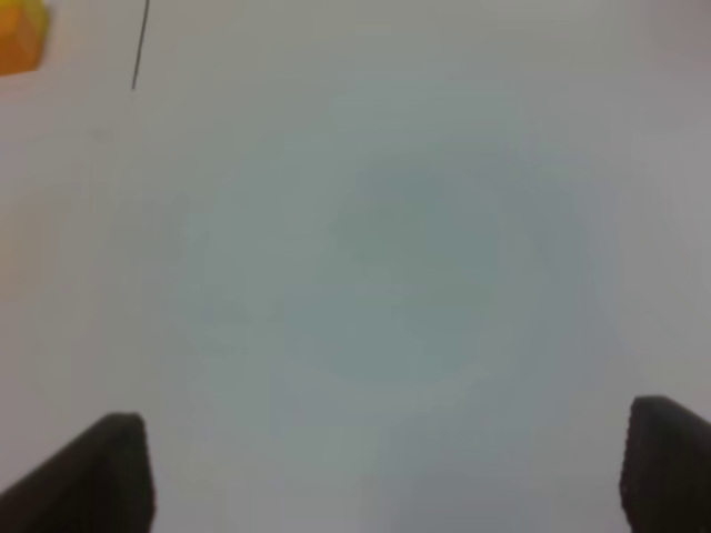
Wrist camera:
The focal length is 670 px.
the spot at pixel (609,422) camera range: 35.4 cm
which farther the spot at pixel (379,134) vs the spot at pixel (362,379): the spot at pixel (379,134)
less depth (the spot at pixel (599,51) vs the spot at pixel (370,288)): the spot at pixel (370,288)
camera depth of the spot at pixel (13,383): 40.2 cm
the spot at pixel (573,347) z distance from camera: 38.0 cm
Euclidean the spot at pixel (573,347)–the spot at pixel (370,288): 12.3 cm
